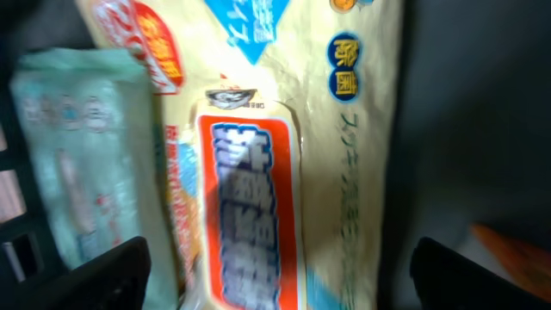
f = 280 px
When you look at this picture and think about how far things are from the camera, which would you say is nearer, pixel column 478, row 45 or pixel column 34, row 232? Pixel column 478, row 45.
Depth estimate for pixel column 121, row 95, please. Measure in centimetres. ~12.1cm.
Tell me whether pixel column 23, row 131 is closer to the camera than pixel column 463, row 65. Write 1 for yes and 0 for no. 0
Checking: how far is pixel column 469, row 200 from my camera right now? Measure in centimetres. ~12.4cm.
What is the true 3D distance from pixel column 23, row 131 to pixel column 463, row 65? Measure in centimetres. ~20.5cm.
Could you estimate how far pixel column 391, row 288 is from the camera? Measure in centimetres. ~14.4cm.
